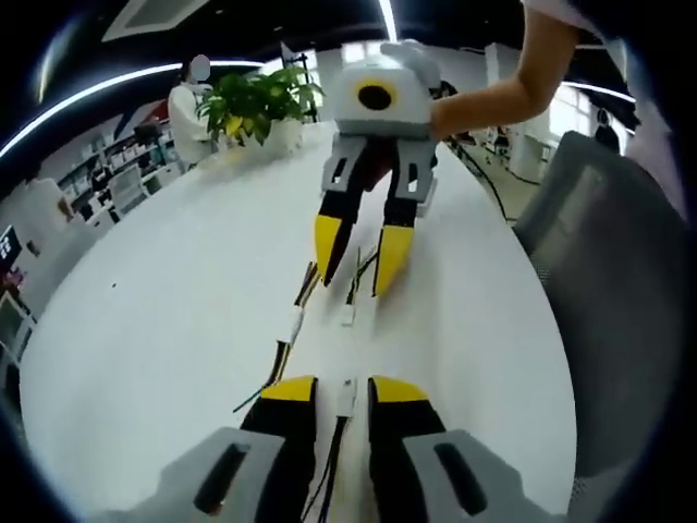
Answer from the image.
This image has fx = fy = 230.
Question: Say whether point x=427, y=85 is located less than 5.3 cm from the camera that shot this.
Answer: Nope

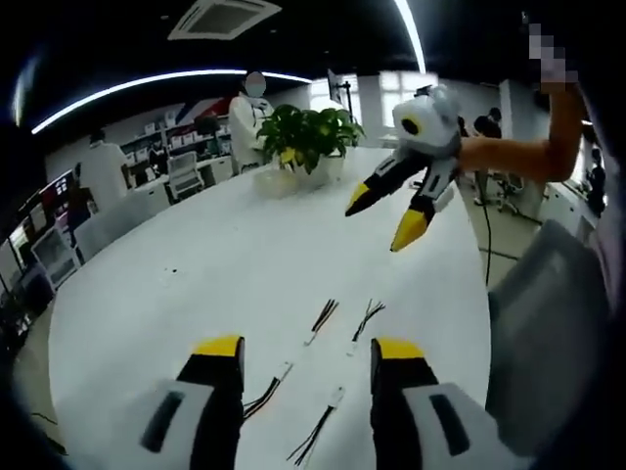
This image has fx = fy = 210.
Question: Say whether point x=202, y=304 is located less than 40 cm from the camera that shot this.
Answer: Yep

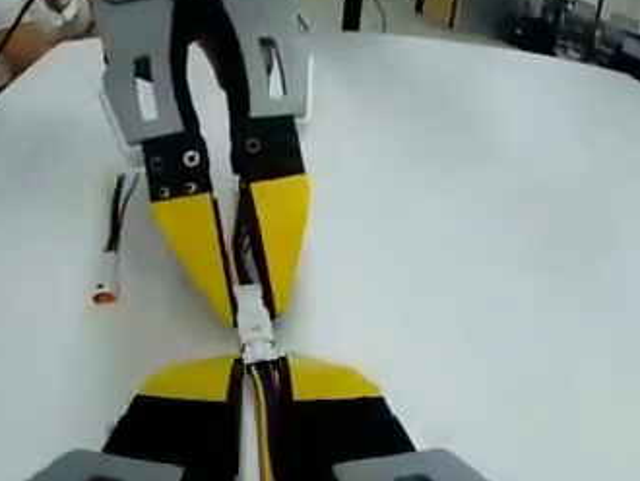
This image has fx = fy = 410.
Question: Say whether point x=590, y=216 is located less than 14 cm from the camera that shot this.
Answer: Nope

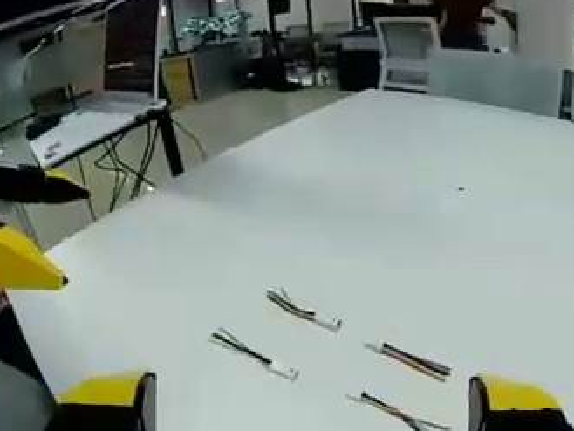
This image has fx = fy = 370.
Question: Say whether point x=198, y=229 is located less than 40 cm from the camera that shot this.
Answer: Nope

